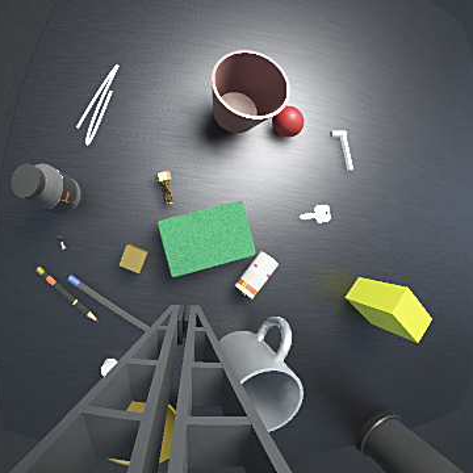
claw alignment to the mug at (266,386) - right 81mm; down 163mm
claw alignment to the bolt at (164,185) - left 36mm; up 63mm
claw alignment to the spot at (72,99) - left 159mm; up 179mm
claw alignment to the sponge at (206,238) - right 11mm; up 8mm
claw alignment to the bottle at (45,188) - left 134mm; up 67mm
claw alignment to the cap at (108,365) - left 103mm; down 137mm
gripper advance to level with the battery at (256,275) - 169mm
